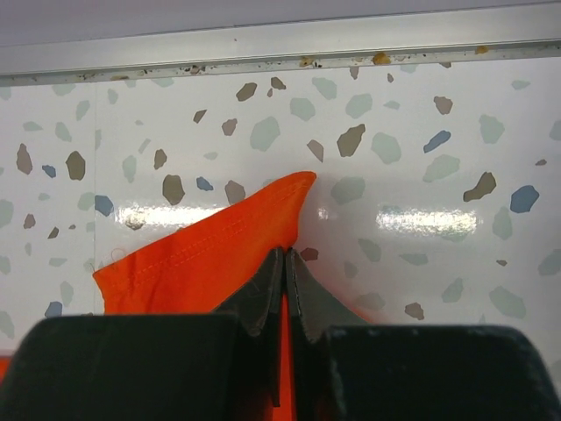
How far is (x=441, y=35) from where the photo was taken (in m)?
0.19

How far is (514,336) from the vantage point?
0.108 ft

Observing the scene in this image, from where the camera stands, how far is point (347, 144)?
19.4 cm

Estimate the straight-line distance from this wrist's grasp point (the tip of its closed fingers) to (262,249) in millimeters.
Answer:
45

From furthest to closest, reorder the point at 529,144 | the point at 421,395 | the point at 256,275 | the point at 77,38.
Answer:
1. the point at 77,38
2. the point at 529,144
3. the point at 256,275
4. the point at 421,395

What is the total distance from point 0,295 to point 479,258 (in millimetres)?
308

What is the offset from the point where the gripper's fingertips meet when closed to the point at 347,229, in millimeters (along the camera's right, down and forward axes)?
(35, -10, 46)

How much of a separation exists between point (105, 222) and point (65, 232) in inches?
1.23

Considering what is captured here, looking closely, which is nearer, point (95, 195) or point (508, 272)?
point (508, 272)

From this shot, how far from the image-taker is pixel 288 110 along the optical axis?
0.20 meters

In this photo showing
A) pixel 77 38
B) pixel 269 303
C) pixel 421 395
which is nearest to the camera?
pixel 421 395

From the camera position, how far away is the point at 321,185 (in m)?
0.20

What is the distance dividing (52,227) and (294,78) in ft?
0.61

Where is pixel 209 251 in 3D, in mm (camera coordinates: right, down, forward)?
(-47, 21, 206)

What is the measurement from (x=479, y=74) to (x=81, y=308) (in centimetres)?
27.8

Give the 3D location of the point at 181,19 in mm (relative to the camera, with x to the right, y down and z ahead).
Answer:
(-65, -120, 209)

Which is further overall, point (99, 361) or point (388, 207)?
point (388, 207)

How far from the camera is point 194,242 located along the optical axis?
20.8 cm

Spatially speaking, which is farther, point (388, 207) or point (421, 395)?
point (388, 207)

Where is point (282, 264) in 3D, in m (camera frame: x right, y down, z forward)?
(-0.002, 0.018, 0.125)

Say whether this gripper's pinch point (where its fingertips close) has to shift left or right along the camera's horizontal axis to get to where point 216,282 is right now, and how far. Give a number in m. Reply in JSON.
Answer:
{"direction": "left", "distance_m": 0.041}

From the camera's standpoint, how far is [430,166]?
187 millimetres

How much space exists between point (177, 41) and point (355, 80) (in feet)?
0.37

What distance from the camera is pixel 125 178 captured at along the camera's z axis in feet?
0.71

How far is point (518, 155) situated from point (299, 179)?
117mm

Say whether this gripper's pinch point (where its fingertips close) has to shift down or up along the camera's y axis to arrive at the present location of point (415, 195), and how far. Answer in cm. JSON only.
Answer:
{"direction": "up", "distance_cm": 2.9}

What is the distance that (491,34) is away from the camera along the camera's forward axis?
0.606 ft
